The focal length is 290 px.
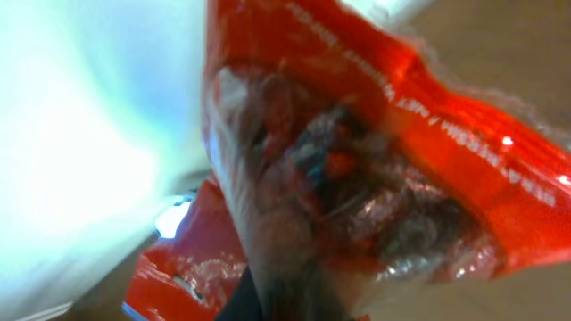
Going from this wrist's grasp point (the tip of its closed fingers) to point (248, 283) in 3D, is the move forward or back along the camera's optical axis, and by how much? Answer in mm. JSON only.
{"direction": "back", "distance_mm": 25}

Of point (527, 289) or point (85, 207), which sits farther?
point (85, 207)

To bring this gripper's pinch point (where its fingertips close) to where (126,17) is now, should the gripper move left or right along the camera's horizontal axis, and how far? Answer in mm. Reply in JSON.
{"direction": "left", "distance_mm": 106}

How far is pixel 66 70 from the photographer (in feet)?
0.690

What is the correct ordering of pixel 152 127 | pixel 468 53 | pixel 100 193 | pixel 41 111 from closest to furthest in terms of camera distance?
pixel 41 111 → pixel 468 53 → pixel 152 127 → pixel 100 193

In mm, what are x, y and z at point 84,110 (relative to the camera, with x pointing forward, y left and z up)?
(249, 172, 43)

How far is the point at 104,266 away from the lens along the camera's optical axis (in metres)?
0.711

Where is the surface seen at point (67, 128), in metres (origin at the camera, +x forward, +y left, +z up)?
(0.260, 0.196, 0.028)

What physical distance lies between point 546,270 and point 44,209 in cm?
52.7

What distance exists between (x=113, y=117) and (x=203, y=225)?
213 mm

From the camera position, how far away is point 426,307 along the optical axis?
0.926 ft

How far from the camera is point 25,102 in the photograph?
219 millimetres

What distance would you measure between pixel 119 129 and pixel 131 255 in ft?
1.530

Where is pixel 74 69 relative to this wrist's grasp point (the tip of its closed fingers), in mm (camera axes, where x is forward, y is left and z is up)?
(117, 154, 102)

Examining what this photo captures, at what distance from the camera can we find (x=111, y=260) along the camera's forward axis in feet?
2.252

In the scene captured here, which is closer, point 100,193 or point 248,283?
point 248,283

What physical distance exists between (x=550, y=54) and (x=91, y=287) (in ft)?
3.384

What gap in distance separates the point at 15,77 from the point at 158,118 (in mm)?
119

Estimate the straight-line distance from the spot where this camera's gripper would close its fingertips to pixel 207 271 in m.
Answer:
0.037

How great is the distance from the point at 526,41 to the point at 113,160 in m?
0.421

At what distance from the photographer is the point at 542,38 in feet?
0.758

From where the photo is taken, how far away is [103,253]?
615 millimetres

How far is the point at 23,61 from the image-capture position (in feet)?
0.630

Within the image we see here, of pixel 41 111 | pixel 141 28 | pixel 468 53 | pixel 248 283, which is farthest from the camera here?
pixel 468 53

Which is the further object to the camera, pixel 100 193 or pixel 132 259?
pixel 132 259

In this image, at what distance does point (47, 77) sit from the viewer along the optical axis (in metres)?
0.209

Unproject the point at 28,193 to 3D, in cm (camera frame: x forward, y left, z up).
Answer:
(31.8, 28.3, -3.8)
